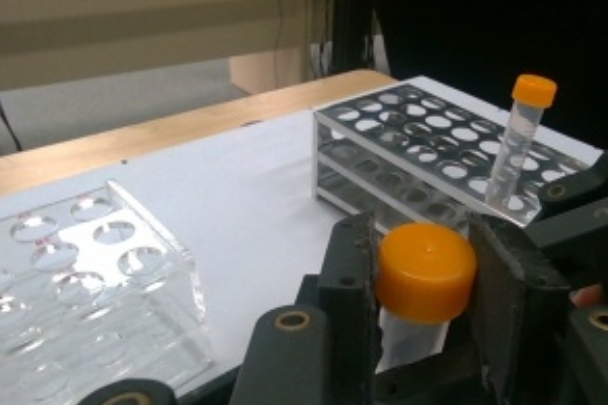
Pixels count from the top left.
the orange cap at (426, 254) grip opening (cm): 1.9
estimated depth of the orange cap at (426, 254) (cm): 9.4
